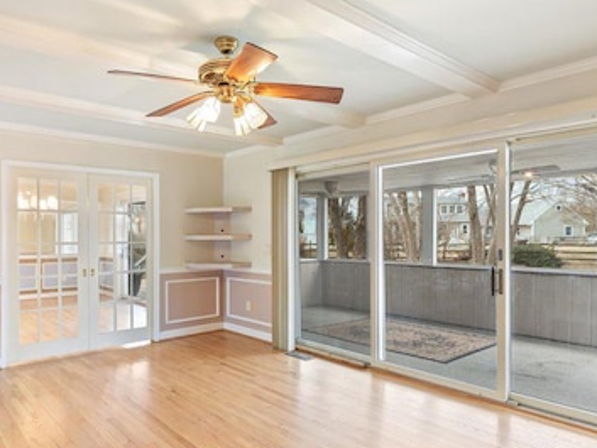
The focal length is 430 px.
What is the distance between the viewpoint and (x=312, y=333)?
5.44 metres

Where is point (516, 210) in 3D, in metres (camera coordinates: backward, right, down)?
(-3.84, 1.82, -0.11)

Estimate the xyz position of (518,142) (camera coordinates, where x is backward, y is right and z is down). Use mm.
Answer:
(-3535, 1681, -623)

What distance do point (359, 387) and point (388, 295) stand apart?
108cm

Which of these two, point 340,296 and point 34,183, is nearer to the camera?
point 34,183

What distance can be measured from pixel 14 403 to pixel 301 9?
3.59 metres

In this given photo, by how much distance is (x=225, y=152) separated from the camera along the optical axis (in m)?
6.05

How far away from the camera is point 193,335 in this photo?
569 cm

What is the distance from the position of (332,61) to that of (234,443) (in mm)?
2641

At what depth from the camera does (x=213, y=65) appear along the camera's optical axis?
247cm

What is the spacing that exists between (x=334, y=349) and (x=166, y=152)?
3255 mm

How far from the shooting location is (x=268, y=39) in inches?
102

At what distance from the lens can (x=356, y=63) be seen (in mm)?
3057

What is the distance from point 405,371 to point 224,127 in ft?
10.3

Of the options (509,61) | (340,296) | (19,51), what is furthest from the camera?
(340,296)

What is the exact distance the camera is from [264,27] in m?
2.43

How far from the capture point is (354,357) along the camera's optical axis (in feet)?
15.1

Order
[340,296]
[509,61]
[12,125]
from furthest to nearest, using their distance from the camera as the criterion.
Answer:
[340,296] → [12,125] → [509,61]

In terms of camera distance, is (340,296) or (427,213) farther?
(340,296)

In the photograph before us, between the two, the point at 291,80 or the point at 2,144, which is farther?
the point at 2,144

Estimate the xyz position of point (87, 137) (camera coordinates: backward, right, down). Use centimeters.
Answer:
(-478, -245, -99)

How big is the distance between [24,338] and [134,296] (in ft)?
4.27

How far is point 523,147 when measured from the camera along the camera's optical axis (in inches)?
143
